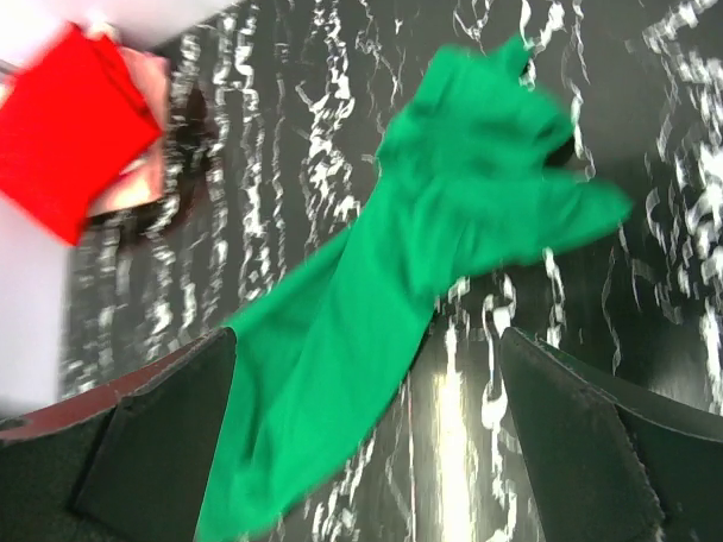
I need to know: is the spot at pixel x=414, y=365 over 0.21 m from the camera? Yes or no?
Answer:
yes
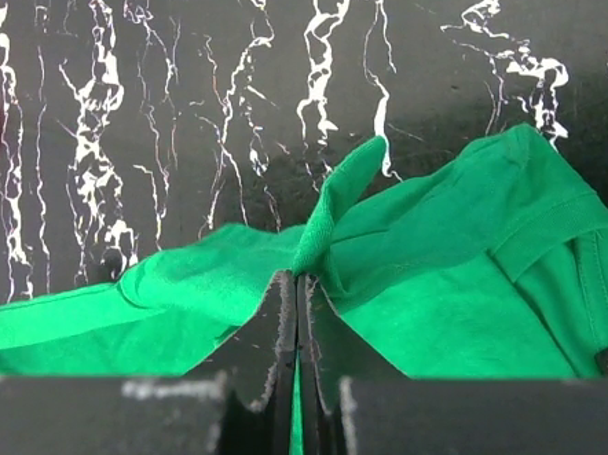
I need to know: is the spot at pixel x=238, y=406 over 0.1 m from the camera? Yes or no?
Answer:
no
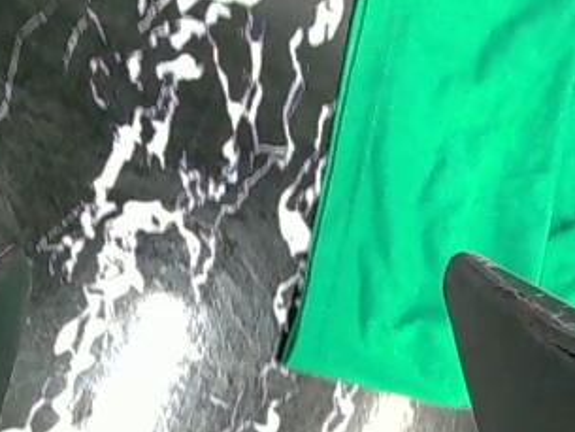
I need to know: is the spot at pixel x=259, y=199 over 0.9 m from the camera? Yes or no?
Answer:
no
